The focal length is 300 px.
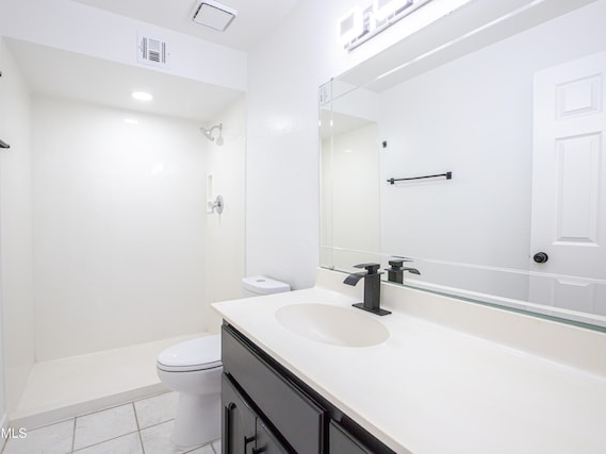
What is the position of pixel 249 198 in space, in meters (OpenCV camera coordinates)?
(-0.41, -0.22, 2.29)

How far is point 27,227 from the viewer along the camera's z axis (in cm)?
210

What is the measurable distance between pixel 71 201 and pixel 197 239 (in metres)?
1.08

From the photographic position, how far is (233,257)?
100.0 inches

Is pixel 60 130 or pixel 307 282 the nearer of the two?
pixel 307 282

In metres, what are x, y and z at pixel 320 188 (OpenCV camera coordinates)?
(0.09, -0.20, 1.61)

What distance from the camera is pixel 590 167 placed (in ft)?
2.51

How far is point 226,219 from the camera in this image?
2.65m

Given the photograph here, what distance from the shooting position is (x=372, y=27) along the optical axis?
50.4 inches

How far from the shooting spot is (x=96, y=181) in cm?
250

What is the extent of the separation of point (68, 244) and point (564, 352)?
3.05 meters

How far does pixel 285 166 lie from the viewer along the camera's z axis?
6.11 ft

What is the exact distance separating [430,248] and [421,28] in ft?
2.63

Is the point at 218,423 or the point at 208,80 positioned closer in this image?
the point at 218,423

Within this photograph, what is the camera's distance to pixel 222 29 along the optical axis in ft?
6.39

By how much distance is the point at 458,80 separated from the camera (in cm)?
106

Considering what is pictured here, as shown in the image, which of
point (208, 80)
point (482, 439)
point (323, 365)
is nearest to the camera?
point (482, 439)

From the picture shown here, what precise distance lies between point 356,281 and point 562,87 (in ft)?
2.57

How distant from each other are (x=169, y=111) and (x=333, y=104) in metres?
1.80

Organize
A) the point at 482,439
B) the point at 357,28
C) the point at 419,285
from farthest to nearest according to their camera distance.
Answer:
the point at 357,28 → the point at 419,285 → the point at 482,439

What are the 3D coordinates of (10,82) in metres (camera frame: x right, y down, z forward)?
(-1.68, -0.83, 1.67)

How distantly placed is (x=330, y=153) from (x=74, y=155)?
219cm

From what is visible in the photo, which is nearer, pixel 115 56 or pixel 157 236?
pixel 115 56
